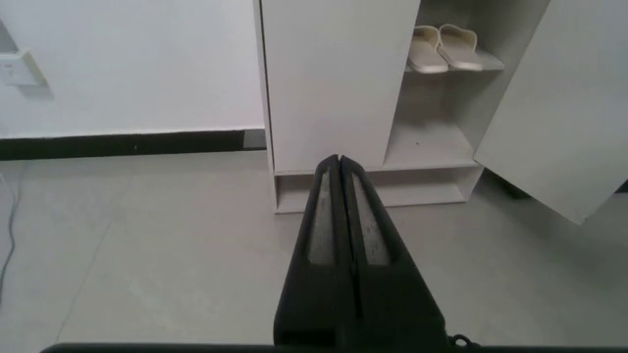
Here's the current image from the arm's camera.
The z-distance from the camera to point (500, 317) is 0.610m.
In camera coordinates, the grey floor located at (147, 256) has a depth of 0.680m.
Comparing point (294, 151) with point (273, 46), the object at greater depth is point (294, 151).
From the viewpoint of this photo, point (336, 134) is 0.603m away.
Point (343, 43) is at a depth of 0.484m.
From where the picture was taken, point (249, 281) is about 0.645m away.
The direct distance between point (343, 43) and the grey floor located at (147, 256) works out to 0.575m.
